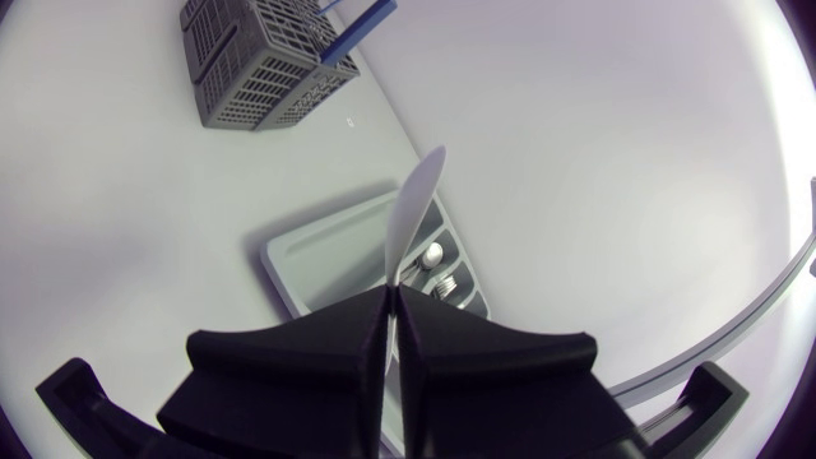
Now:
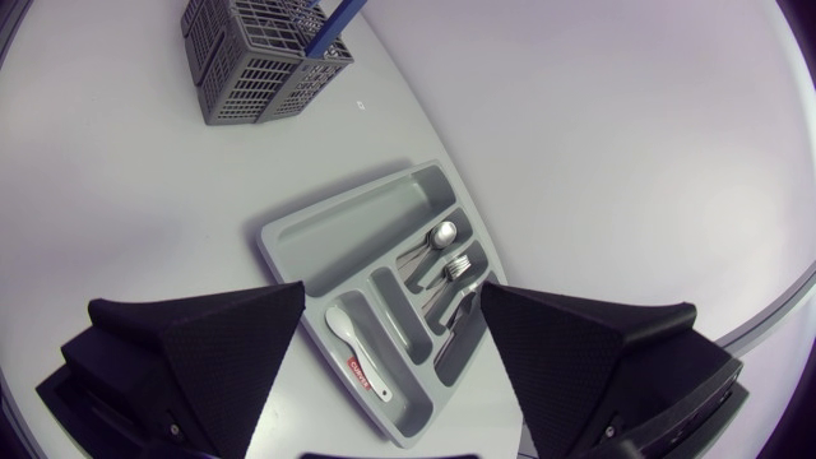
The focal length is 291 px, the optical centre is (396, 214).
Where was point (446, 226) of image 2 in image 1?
[434, 247]
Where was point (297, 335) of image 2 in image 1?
hidden
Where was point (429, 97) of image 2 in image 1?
[411, 119]
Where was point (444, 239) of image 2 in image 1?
[432, 259]
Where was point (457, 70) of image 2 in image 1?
[441, 93]
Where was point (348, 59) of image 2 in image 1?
[355, 71]
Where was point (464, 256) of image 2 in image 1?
[451, 277]
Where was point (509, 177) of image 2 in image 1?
[489, 200]
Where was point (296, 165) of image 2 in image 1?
[293, 178]
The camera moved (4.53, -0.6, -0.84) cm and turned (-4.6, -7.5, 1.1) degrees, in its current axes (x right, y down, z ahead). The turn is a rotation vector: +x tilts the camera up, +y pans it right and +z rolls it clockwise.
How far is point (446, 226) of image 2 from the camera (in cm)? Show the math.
Same point in image 1: (434, 247)
Lens distortion: small
Corrected for the turn = (434, 247) rotated by (4.6, 7.5, -1.1) degrees = (474, 223)
Disparity in x = 474 - 446 = 28 px
Pixels from centre = 474 - 396 = 78 px
Depth = (focal length * move right - pixels from centre * move ahead) / disparity = (291 * 4.53 - 78 * (-0.84)) / 28 = (1318.23 - (-65.52)) / 28 = 1383.75 / 28 = 49.4 cm
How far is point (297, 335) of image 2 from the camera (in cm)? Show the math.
Same point in image 1: hidden, so can't triangulate
Depth by eye: about 25.4 cm
